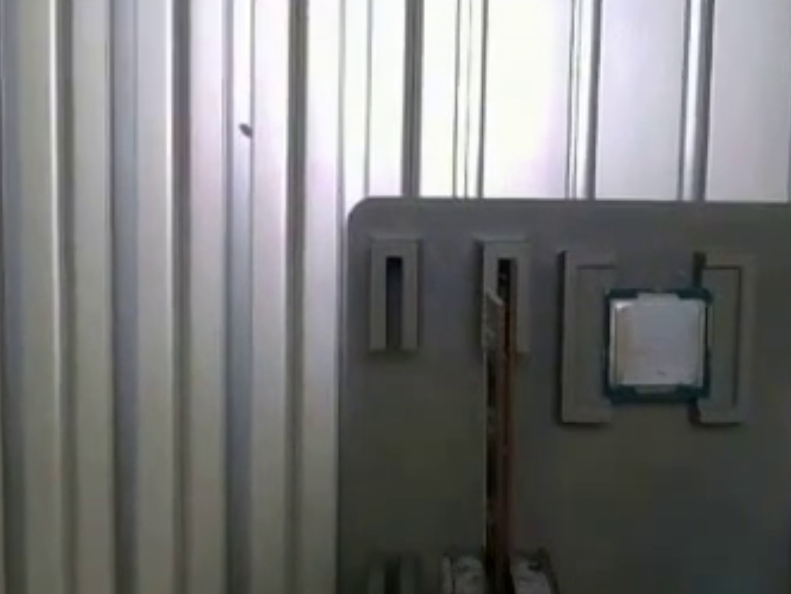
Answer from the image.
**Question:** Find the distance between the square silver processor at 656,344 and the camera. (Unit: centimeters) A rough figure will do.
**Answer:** 31 cm

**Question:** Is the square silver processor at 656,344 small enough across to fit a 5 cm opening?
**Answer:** yes

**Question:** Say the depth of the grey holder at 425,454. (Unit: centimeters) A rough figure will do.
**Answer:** 33 cm

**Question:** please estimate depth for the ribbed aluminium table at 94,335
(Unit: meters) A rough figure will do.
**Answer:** 0.33 m

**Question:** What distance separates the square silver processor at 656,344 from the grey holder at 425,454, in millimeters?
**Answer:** 87 mm

